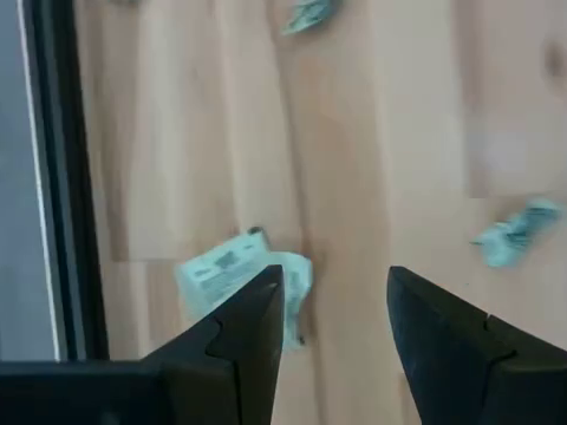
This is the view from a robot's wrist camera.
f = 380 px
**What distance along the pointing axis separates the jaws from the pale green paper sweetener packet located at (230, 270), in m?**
0.109

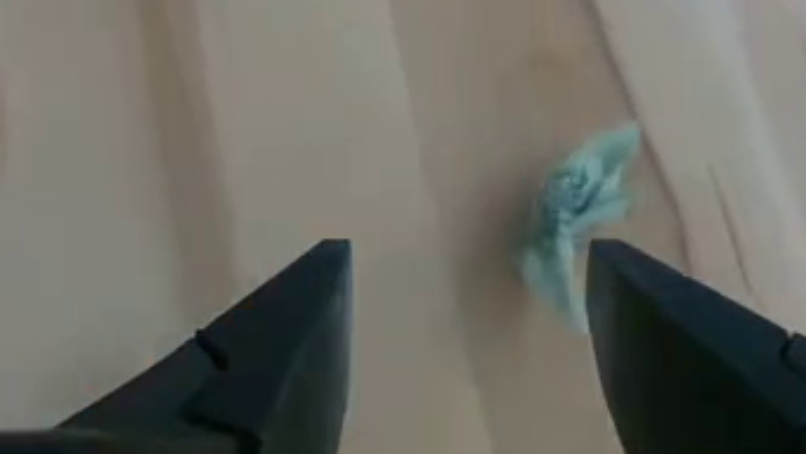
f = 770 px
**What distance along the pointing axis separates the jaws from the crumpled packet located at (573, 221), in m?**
0.054

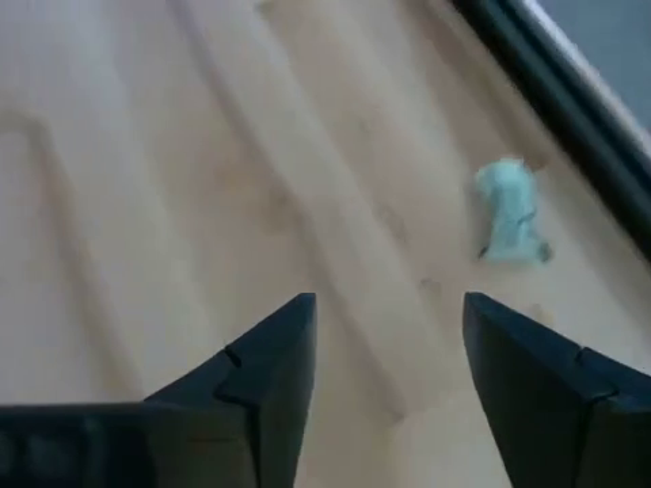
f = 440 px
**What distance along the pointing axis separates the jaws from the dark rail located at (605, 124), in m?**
0.114

